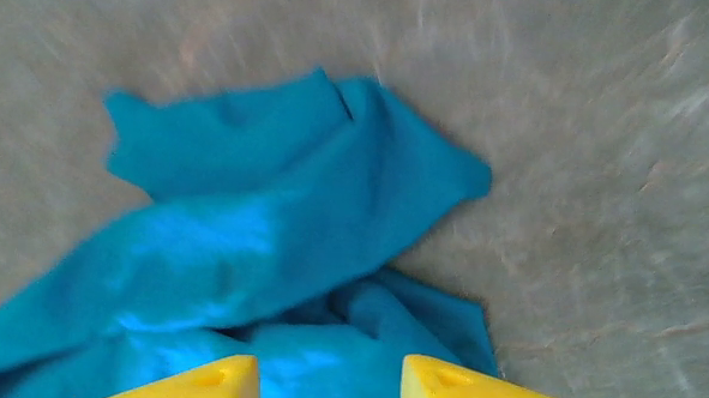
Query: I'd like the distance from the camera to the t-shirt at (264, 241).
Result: 24.2 centimeters
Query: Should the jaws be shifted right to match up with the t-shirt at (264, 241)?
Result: no
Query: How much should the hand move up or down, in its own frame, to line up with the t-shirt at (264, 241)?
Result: 5.2 centimeters down
